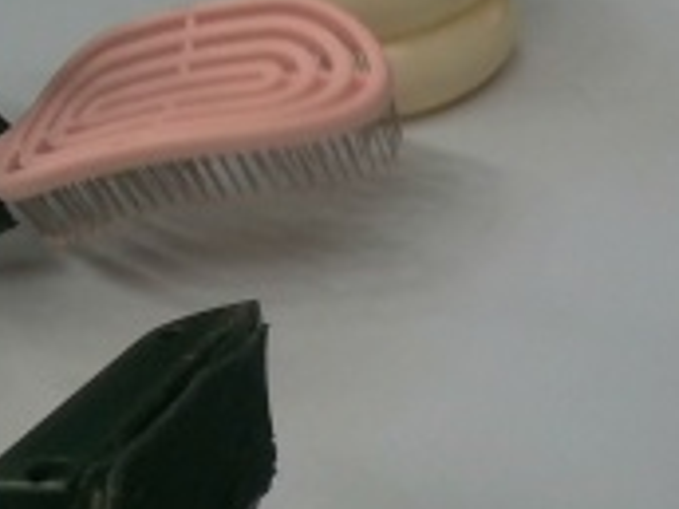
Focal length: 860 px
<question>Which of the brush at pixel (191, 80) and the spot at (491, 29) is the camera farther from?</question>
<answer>spot at (491, 29)</answer>
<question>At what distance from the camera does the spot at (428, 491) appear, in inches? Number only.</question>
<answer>7.8</answer>
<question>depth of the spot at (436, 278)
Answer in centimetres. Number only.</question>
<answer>25.7</answer>
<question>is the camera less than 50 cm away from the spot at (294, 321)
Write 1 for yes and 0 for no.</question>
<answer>1</answer>
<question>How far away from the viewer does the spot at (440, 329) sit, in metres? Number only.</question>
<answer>0.239</answer>
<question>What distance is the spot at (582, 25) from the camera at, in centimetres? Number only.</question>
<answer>36.0</answer>
